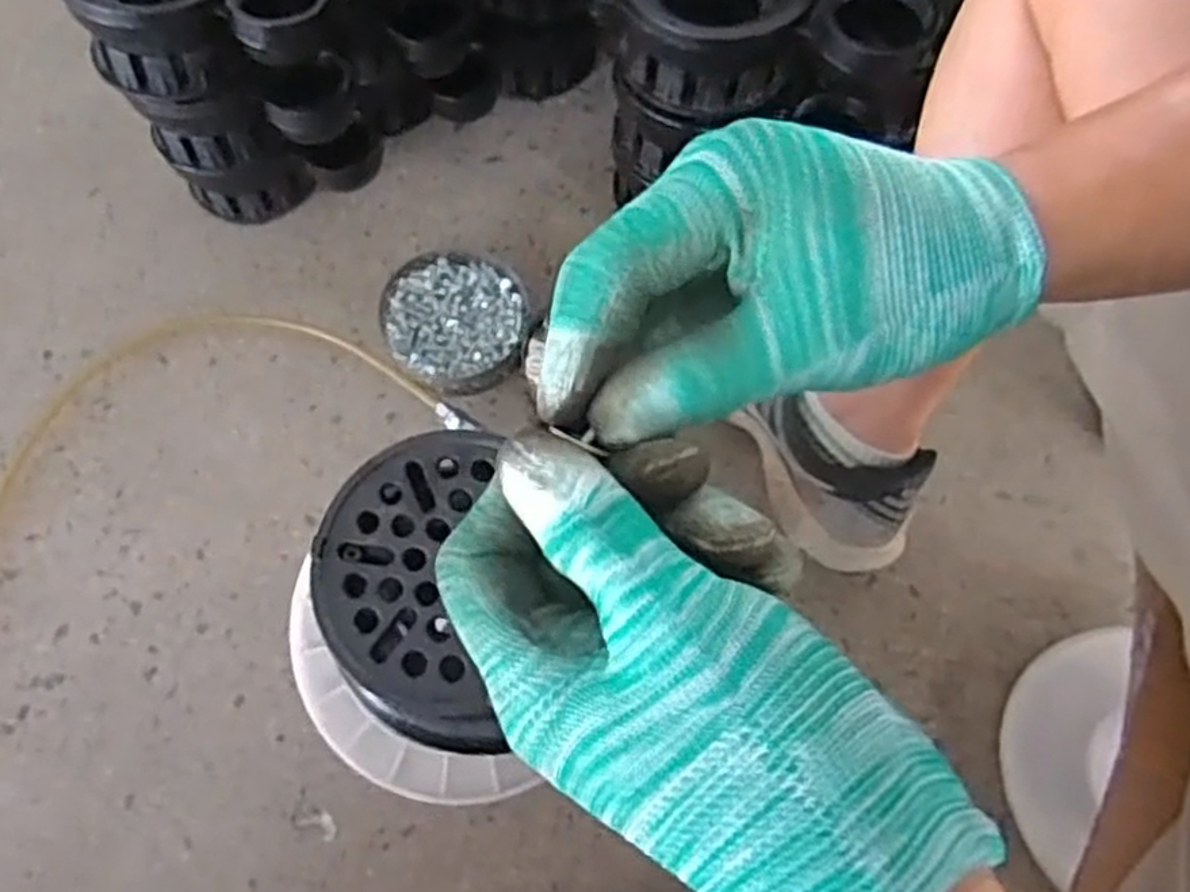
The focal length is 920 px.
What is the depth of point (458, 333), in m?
0.836
